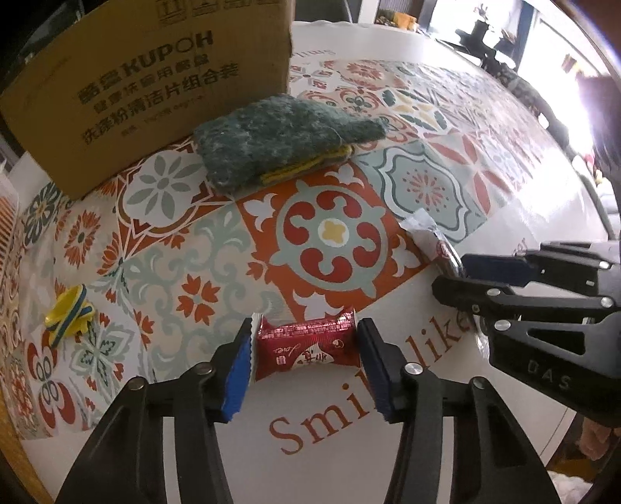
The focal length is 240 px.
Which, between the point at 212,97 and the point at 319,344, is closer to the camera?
the point at 319,344

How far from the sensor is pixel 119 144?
0.131 metres

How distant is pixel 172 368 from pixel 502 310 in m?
0.171

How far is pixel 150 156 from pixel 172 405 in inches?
7.85

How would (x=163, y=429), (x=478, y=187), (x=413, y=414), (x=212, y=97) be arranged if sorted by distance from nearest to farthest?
(x=413, y=414) → (x=163, y=429) → (x=212, y=97) → (x=478, y=187)

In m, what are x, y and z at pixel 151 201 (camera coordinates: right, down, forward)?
(-0.118, -0.047, 0.148)

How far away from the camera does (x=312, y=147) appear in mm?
133

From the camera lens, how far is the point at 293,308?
0.431 feet

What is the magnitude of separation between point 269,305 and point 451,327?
0.385 feet

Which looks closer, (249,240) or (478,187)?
(249,240)

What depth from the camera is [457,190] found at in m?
0.174

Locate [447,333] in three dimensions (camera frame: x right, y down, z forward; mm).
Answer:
(91, 45, 132)

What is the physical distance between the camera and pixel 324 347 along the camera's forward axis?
10.6 cm

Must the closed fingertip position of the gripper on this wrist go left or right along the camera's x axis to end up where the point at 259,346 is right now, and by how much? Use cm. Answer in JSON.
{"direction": "left", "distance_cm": 2.2}

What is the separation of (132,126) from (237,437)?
22.8cm

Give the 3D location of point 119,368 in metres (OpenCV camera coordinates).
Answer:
(-0.122, 0.067, 0.107)

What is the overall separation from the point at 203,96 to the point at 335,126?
0.109 metres

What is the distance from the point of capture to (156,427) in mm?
54

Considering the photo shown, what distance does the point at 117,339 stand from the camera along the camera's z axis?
11.3 cm

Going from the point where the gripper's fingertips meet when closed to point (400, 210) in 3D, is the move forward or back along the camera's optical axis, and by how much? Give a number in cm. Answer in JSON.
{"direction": "forward", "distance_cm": 3.0}

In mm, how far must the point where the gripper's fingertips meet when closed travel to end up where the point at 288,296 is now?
20

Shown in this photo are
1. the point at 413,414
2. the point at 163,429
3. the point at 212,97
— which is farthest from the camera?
the point at 212,97

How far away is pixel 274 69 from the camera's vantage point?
0.481 feet

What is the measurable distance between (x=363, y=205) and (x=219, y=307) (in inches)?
4.49

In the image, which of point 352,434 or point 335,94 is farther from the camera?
point 335,94

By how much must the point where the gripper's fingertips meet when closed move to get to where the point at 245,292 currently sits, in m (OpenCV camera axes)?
(-0.035, -0.019, 0.002)

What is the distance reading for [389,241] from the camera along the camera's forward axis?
0.493 feet
